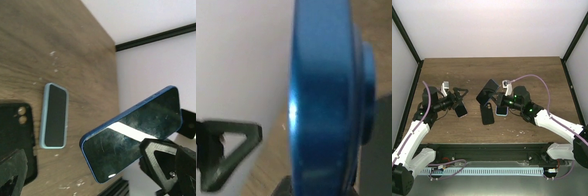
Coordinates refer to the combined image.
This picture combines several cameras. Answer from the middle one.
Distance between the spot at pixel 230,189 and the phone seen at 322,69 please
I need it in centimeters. Approximately 73.5 centimeters.
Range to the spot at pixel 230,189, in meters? 0.729 meters.
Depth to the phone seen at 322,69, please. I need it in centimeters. Close to 4.5 centimeters.
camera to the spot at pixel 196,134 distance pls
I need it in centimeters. Approximately 28.3 centimeters.
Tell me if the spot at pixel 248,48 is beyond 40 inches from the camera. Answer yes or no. No
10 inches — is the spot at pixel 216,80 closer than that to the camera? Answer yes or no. No
